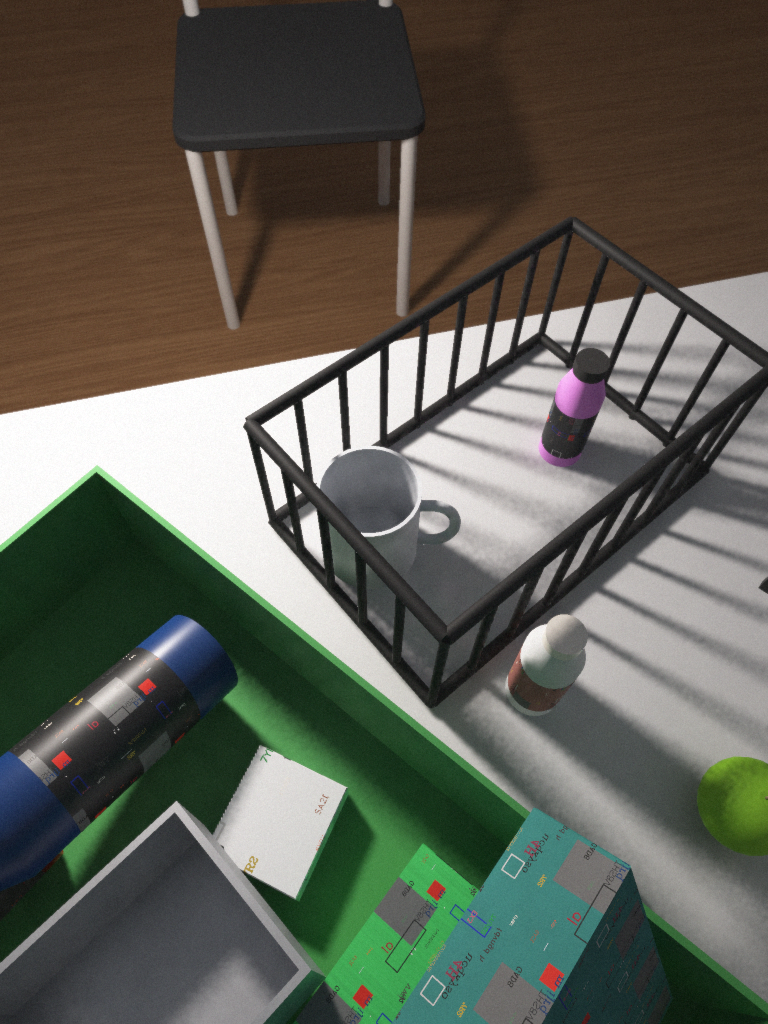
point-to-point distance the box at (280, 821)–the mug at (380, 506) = 299 mm
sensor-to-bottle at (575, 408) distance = 677 mm
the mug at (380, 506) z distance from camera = 724 mm
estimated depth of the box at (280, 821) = 560 mm
